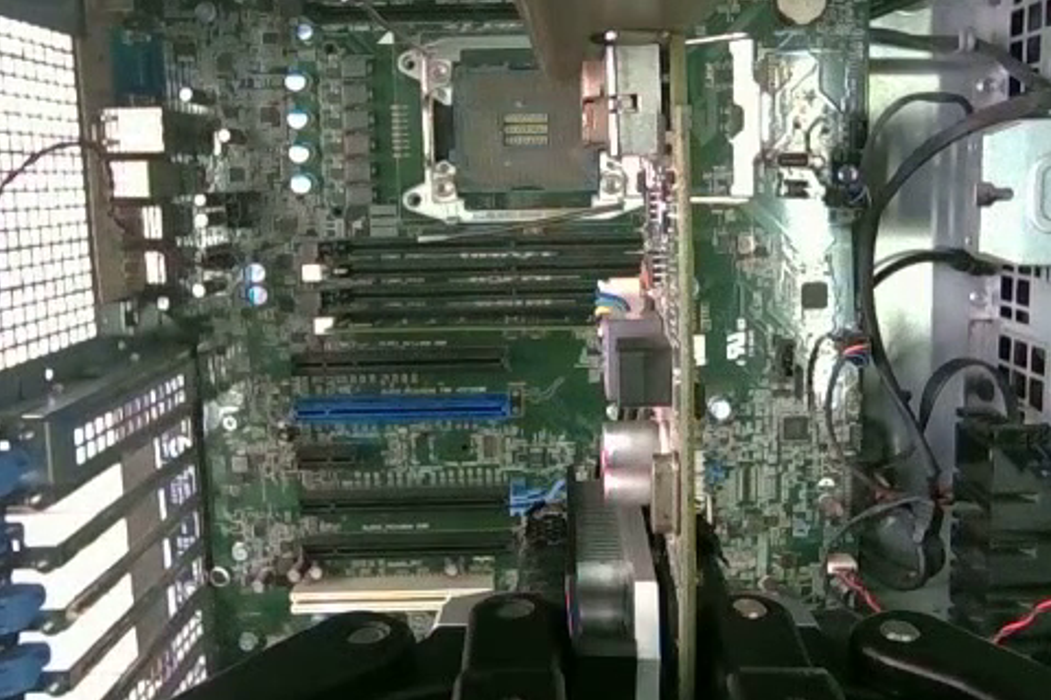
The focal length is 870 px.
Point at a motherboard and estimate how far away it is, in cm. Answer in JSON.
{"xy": [423, 276], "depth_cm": 36.1}
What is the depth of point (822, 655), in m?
0.103
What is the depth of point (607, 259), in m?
0.363
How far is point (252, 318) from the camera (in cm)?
36.3
